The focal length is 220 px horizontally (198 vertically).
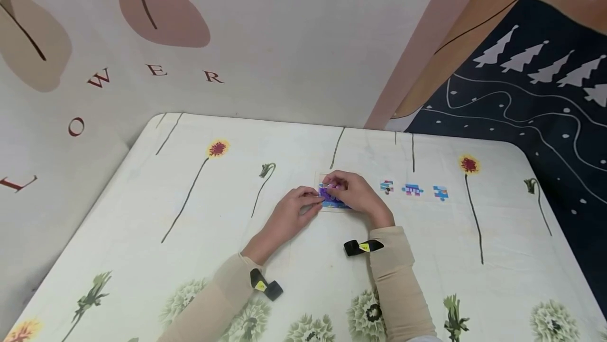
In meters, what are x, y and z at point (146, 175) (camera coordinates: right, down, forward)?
(-0.379, 0.012, 0.511)

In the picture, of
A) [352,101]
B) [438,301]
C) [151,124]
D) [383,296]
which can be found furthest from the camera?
[151,124]

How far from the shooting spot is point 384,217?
397 millimetres

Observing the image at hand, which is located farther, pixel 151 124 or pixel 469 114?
pixel 151 124

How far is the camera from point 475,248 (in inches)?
17.79

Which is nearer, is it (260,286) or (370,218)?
(260,286)

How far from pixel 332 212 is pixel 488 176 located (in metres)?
0.389

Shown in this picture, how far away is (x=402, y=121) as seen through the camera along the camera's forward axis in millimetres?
568

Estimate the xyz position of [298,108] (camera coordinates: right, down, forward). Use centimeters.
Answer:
(-3.3, -16.8, 54.3)

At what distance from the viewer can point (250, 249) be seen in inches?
15.44

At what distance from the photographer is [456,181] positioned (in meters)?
0.532

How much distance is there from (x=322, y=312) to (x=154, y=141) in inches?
22.49

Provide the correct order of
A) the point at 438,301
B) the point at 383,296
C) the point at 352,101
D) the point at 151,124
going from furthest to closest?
1. the point at 151,124
2. the point at 352,101
3. the point at 438,301
4. the point at 383,296

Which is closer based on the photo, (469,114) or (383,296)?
(383,296)

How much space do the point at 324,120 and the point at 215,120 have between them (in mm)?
297

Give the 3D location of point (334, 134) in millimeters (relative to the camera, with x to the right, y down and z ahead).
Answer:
(59, -105, 594)

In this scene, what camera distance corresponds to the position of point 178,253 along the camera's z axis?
433 millimetres

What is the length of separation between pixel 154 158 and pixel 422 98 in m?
0.642

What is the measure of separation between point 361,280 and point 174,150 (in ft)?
1.745

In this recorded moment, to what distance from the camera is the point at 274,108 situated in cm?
55.7

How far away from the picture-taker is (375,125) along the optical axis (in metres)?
0.590

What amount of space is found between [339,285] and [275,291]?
0.117 m

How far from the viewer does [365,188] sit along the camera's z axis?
1.431 feet
